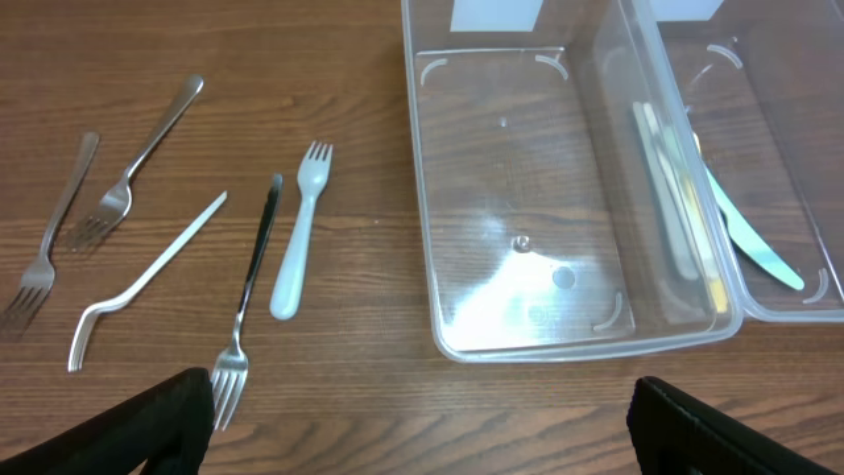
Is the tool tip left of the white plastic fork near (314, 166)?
no
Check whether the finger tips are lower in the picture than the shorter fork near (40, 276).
yes
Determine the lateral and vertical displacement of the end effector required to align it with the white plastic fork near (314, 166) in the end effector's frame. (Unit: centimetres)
left: 9.3 centimetres / down: 3.4 centimetres
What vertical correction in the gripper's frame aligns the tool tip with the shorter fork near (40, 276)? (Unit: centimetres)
down: 10.0 centimetres
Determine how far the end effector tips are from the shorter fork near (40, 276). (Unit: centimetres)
38.0 centimetres
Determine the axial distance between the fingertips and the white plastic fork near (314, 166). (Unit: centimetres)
28.5 centimetres
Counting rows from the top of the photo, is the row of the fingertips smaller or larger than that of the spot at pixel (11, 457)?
smaller
